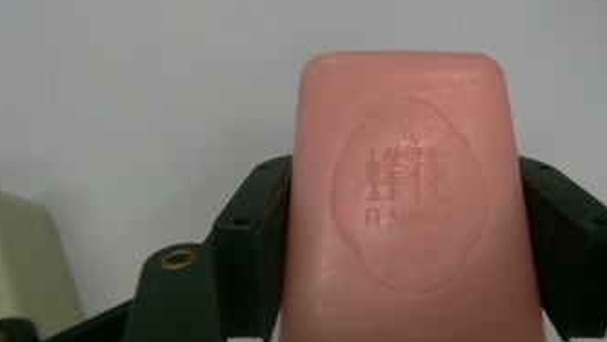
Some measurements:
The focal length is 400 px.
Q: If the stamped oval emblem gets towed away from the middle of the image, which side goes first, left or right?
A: right
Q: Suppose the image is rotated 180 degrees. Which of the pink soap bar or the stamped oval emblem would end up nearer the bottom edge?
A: the stamped oval emblem
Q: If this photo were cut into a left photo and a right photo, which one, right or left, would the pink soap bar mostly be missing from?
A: left
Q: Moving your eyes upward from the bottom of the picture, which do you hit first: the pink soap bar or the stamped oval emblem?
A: the pink soap bar
